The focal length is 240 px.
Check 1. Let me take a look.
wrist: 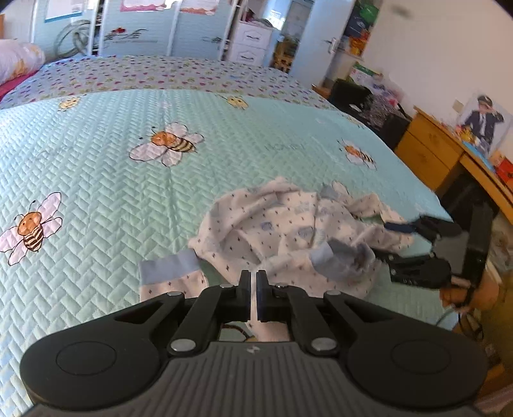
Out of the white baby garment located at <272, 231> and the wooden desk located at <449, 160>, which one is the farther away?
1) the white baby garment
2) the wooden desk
2)
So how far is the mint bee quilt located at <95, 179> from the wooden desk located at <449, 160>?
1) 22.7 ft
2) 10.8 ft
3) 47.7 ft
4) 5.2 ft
4)
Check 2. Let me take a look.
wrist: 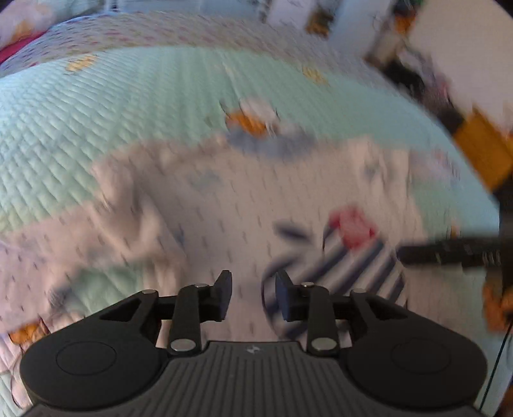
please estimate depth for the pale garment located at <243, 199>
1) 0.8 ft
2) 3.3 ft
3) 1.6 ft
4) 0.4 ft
1)
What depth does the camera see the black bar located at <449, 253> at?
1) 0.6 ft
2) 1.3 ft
1)
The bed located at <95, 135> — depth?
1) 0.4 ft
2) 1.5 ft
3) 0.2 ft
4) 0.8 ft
4)
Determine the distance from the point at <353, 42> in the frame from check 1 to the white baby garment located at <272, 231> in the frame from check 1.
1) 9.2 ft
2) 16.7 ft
1)
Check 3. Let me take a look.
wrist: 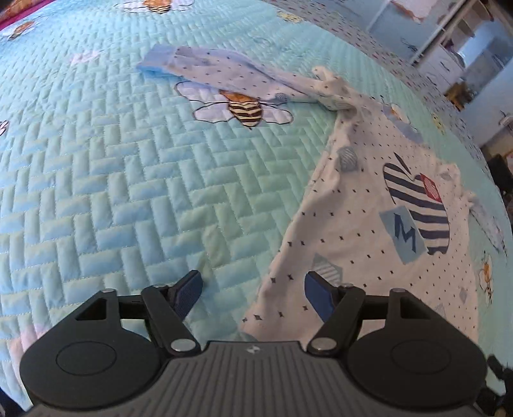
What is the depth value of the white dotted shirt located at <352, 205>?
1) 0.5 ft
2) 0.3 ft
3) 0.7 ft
3)
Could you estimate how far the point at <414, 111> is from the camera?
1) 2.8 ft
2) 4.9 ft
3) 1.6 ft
3)
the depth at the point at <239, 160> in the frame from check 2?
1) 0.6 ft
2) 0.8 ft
2)
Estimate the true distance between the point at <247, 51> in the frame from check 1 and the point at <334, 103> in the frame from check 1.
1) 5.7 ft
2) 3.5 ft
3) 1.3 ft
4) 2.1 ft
2)
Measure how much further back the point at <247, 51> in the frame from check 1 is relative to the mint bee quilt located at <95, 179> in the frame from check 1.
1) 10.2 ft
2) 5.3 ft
2)
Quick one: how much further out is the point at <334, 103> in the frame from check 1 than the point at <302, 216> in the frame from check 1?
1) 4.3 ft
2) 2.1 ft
1)
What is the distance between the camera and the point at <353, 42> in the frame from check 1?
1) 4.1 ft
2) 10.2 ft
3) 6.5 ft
3)
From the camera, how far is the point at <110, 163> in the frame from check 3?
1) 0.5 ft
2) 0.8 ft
1)
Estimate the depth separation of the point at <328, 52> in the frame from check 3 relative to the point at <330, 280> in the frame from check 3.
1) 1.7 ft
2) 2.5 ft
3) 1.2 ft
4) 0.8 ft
4)
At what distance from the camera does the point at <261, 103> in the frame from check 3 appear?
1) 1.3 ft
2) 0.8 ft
2)
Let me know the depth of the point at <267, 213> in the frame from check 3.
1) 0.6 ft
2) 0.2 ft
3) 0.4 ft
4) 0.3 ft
1)
